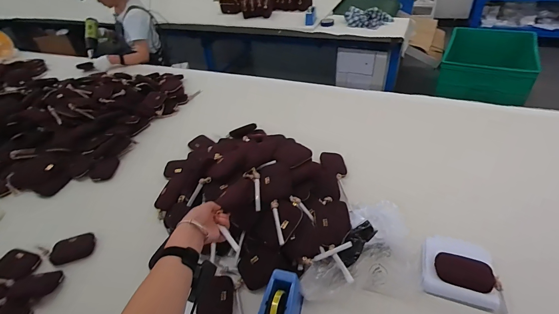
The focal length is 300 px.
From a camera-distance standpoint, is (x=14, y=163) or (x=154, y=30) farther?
(x=154, y=30)

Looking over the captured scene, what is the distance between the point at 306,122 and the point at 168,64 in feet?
5.139

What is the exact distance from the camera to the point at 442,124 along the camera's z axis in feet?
3.909

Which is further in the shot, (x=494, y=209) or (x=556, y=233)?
(x=494, y=209)

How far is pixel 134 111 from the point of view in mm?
1385

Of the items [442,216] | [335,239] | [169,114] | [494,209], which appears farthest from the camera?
[169,114]

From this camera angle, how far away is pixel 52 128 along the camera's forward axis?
128.6cm

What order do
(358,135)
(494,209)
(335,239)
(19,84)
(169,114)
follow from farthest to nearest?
(19,84) → (169,114) → (358,135) → (494,209) → (335,239)

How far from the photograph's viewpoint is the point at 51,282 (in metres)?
0.806

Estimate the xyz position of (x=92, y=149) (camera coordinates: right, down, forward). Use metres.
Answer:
(-0.759, -0.032, 1.221)

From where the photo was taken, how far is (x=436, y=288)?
0.699m

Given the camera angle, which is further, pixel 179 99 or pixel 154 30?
pixel 154 30

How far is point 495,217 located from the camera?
0.973m

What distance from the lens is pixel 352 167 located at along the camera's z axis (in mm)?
1239

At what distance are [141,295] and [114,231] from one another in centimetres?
58.0

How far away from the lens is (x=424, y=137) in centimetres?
119.4

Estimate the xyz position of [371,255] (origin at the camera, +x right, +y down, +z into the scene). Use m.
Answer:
(0.224, 0.240, 0.732)

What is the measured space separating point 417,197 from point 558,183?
1.330 ft

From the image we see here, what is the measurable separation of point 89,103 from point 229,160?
881mm

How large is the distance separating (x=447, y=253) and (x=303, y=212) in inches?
14.23

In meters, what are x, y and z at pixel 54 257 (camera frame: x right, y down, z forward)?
(-0.635, 0.284, 0.849)

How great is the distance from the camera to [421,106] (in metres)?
1.252

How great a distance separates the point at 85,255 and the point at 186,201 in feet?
1.078
